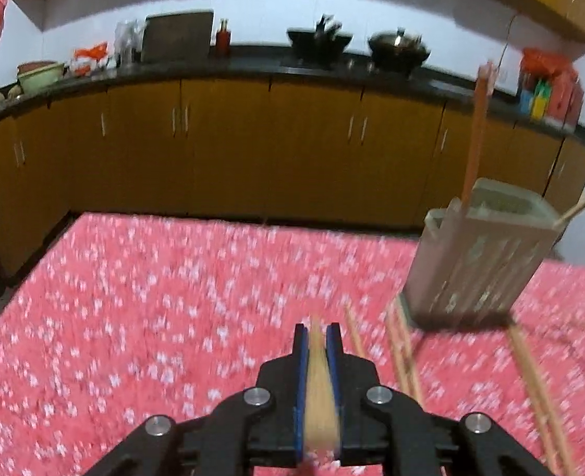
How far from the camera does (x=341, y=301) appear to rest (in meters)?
0.325

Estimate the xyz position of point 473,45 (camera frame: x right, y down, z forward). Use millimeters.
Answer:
(1061, -1198, 1461)

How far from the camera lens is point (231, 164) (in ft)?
4.519

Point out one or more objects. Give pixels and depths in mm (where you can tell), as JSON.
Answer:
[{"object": "bamboo chopstick", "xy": [319, 406]}, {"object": "red floral tablecloth", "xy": [136, 333], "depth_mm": 267}, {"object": "beige perforated utensil holder", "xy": [480, 260], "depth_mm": 243}]

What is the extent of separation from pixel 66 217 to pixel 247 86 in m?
1.230

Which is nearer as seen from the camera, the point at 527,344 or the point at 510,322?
the point at 527,344

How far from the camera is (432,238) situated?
0.862 feet

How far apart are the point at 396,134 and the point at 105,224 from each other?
1.216 metres

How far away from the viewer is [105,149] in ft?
4.294

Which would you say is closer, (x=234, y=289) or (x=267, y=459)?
(x=267, y=459)

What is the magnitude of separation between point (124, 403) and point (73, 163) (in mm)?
1589

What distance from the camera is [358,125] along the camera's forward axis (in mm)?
1273

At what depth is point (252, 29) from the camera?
4.909 feet

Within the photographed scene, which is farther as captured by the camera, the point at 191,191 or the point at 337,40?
the point at 191,191

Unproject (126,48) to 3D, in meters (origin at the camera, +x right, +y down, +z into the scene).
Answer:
(-0.964, -1.089, 1.421)

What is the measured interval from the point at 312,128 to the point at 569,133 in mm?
1446

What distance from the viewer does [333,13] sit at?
1.438 metres

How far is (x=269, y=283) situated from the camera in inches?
13.38
